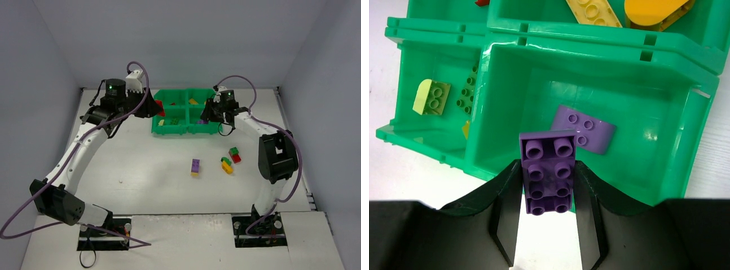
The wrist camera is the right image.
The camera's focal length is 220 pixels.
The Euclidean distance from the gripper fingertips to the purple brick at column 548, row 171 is 0.7 inches.
